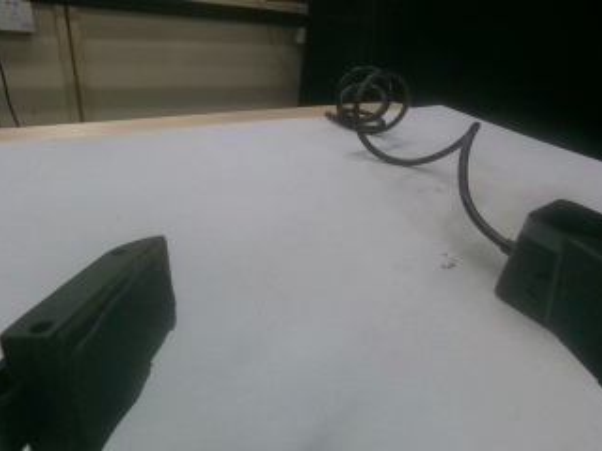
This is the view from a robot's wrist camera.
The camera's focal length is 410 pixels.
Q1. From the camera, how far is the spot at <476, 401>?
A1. It's 0.185m away.

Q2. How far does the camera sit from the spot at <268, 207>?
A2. About 0.313m from the camera.

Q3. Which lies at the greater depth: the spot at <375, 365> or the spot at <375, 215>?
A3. Looks like the spot at <375, 215>.

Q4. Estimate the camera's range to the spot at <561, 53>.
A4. I'd say 0.724m.

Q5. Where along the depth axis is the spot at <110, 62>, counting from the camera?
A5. The depth is 1.329m.

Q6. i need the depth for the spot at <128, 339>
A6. 0.069m or so.

